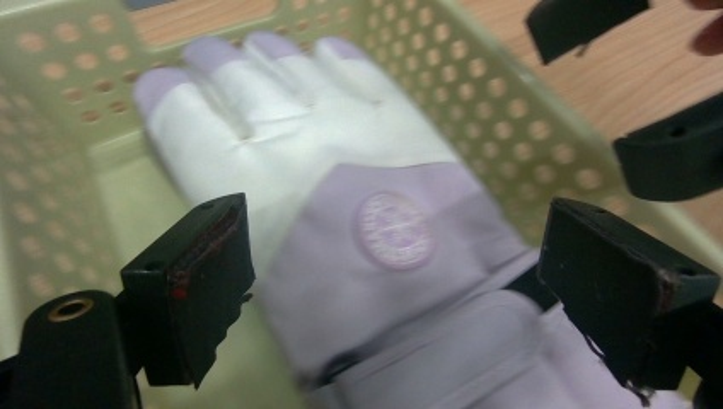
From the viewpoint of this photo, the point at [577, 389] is 11.7 centimetres away.
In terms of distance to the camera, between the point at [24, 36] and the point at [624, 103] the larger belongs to the point at [624, 103].
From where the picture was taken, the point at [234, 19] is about 29.1 centimetres away.
